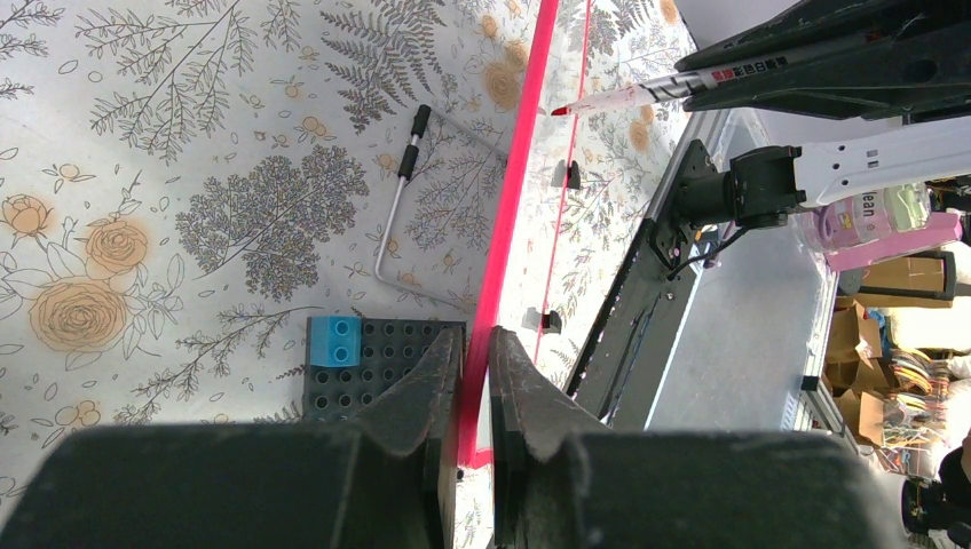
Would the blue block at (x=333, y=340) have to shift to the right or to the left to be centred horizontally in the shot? Right
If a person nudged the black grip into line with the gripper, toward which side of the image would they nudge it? Right
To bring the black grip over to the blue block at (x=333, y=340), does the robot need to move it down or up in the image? Down
